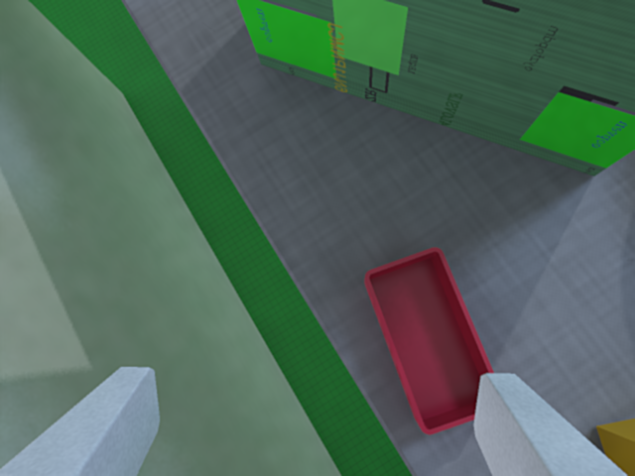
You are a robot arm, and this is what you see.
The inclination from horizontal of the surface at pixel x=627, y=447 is 90°.
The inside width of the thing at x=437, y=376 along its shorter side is 0.033 metres.
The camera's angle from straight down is 13°.
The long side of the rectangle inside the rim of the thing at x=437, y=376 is 0.069 metres.
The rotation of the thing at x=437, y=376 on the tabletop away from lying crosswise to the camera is 71°.
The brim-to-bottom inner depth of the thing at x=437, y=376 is 0.020 metres.
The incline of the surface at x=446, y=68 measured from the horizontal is 90°.
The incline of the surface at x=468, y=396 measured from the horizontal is 0°.
